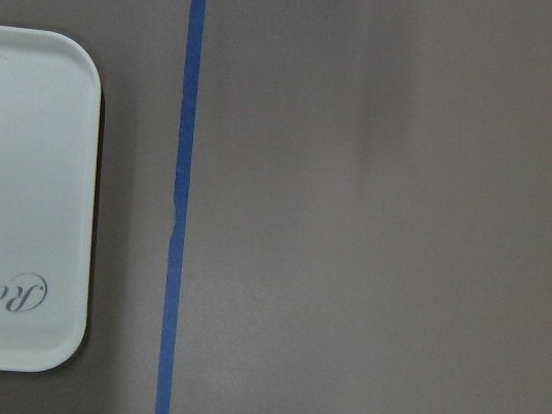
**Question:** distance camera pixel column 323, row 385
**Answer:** 35.0 cm

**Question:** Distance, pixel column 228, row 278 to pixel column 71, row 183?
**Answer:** 12.4 cm

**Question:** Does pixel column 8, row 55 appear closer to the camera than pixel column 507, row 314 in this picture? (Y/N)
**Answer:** Y

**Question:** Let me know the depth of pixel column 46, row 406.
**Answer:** 33.1 cm

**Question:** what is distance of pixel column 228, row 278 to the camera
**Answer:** 33.4 cm

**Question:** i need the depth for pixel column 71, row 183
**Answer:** 31.4 cm

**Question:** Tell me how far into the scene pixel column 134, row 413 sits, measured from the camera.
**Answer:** 33.8 cm

